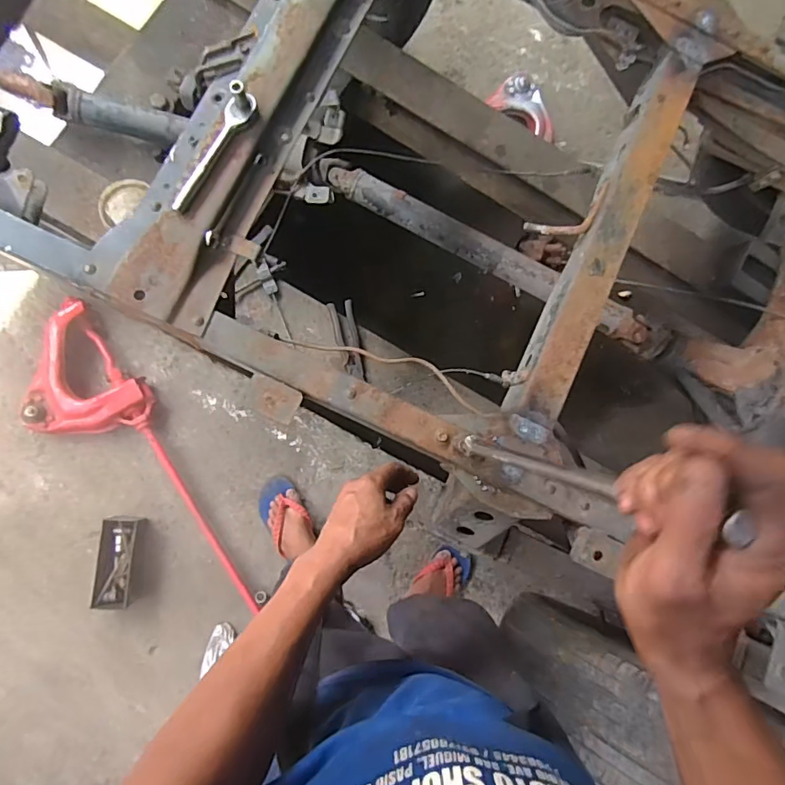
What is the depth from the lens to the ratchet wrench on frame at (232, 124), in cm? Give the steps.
Opposite edges: (244, 85), (182, 214)
True size parallel to the image plane ≈ 19.2 cm
Size in pixels = √((244 - 182)² + (214 - 85)²) = 143 px
Focal length ≈ 500 px
Distance = focal length · true size / size in pixels = 500 · 19.2 / 143 = 67.1 cm
